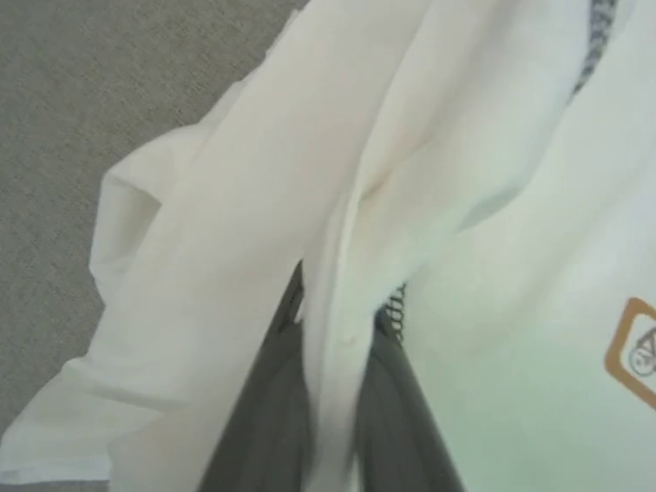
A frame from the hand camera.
What's the z-distance of point column 354, row 49 from the camera? 15.0 centimeters
Camera distance of point column 636, row 153? 14.0 centimeters
What distance separates point column 354, row 49 from point column 231, row 21? 5.2 centimeters
What distance separates point column 636, row 153 from point column 366, row 35? 9.9 centimeters
